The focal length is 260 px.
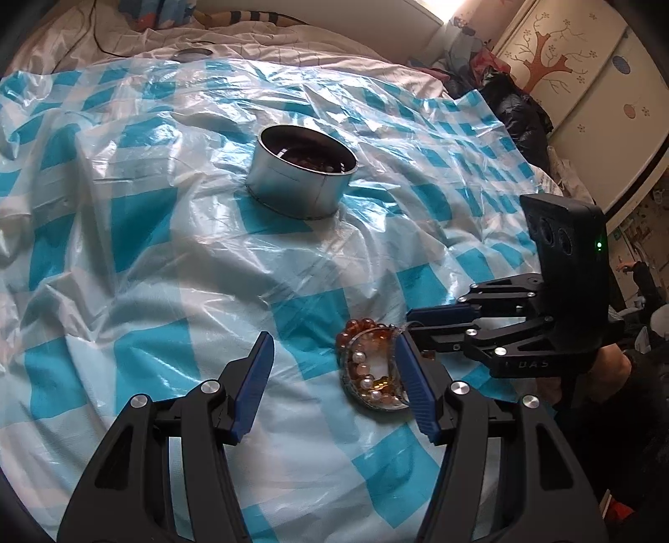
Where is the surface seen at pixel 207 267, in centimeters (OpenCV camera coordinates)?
(-8.1, -0.3, 15.3)

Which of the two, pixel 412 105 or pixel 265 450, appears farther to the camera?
pixel 412 105

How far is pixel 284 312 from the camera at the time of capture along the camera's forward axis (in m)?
0.165

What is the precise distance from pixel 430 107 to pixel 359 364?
84.6 cm

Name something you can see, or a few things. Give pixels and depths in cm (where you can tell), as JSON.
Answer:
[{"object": "round metal tin", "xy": [302, 171], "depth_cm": 18.8}, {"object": "round lid", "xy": [193, 53]}, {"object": "checked plastic sheet", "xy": [167, 259], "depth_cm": 14.3}]

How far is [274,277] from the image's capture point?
169 mm

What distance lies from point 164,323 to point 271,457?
0.318ft

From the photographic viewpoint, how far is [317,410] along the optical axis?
5.24 inches

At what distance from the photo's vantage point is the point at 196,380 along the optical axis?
0.381 feet

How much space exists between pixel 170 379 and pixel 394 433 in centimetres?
13.9

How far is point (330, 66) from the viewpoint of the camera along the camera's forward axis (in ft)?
1.758

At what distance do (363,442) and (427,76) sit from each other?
1179 millimetres

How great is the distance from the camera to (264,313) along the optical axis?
0.159m

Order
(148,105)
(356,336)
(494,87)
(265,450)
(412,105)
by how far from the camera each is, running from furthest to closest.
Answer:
(494,87) → (412,105) → (148,105) → (356,336) → (265,450)

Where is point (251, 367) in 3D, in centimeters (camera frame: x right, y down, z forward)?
(-3.1, 3.7, 9.1)

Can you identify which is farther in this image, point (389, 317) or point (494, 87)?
point (494, 87)

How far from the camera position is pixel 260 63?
0.434 metres

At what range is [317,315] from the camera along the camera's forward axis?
17.4cm
